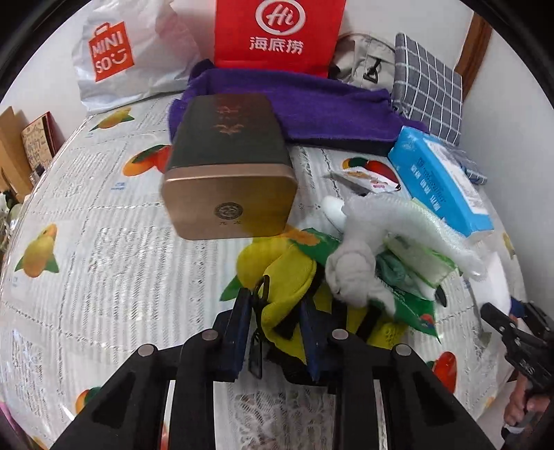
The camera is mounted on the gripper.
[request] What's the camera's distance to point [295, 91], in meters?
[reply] 0.320 meters
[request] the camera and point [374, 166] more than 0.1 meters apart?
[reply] Yep
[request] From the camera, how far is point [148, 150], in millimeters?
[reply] 199 millimeters
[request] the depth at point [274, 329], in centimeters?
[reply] 11.2 centimeters
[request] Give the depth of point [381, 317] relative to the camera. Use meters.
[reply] 0.112 meters
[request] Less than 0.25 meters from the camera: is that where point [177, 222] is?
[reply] Yep
